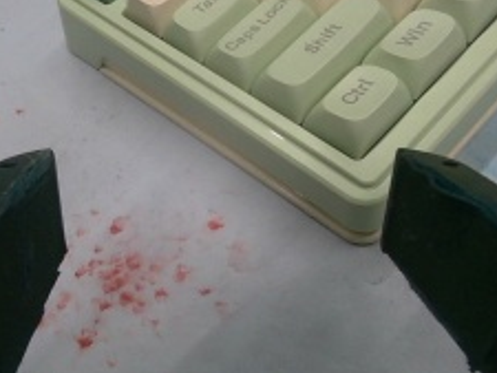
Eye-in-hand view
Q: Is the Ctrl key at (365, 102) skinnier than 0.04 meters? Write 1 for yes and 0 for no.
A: 1
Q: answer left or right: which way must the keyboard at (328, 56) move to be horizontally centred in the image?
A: left
